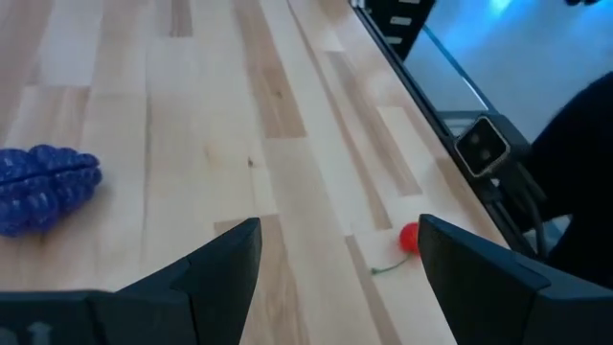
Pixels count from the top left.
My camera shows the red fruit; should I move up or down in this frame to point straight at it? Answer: down
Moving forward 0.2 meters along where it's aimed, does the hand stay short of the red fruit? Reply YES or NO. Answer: NO
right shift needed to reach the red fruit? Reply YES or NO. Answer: YES
